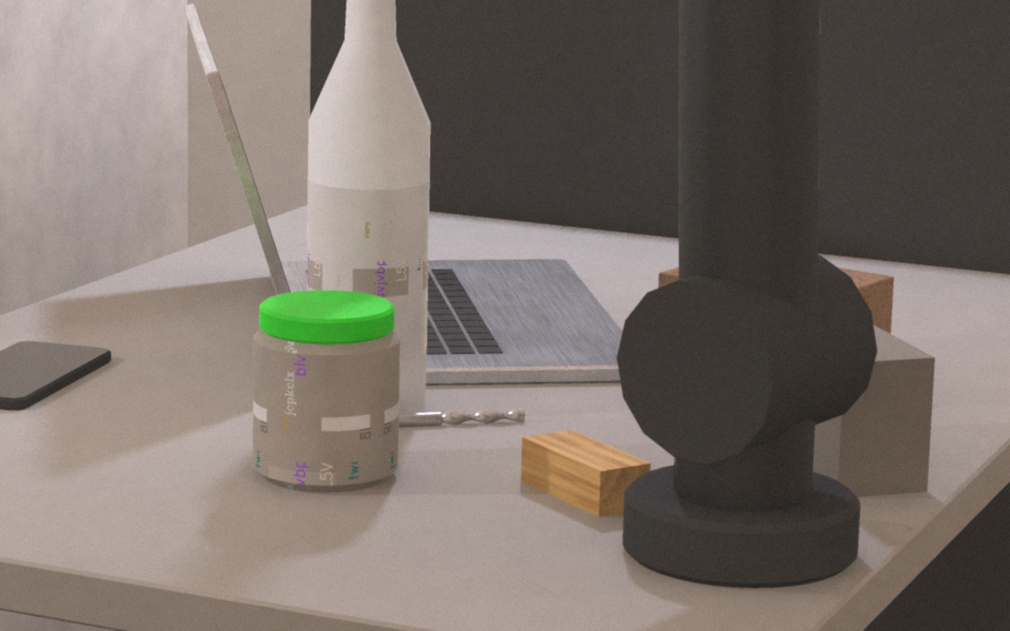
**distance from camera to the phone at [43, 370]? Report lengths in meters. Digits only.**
1.91

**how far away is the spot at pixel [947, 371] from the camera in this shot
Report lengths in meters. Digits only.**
2.00

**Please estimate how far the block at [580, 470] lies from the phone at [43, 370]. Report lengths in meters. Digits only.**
0.43

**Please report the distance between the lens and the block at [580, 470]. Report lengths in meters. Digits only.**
1.66

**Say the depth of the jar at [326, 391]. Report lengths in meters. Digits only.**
1.67

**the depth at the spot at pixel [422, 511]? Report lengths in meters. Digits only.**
1.66

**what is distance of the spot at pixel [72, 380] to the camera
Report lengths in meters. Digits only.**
1.91

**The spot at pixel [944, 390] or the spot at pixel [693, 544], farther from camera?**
spot at pixel [944, 390]

